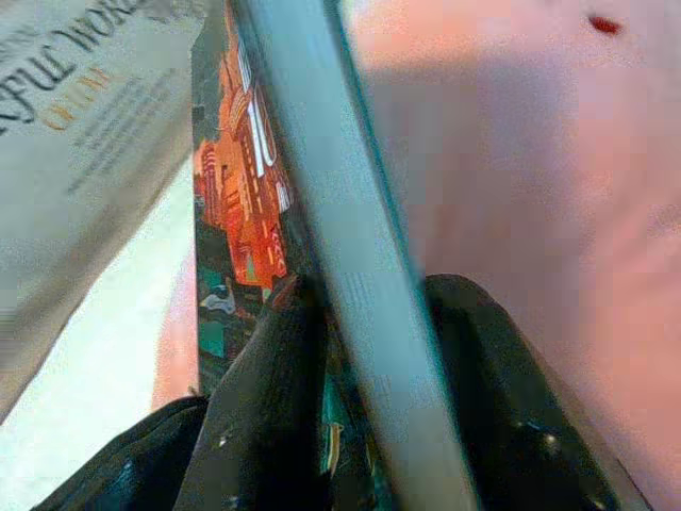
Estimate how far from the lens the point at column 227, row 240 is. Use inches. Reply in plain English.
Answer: I'd say 6.0 in.
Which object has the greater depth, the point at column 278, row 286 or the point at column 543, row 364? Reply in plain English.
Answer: The point at column 278, row 286 lies farther out.
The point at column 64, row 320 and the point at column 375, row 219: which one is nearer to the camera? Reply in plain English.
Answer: The point at column 375, row 219 is closest.
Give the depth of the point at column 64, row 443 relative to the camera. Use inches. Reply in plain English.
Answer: The point at column 64, row 443 sits about 15.2 in away.
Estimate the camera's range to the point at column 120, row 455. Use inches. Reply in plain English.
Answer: Estimated at 3.3 in.
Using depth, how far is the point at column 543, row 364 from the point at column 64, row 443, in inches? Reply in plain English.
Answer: Somewhere around 17.8 in.
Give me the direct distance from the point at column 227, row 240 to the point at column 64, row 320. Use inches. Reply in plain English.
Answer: About 21.3 in apart.
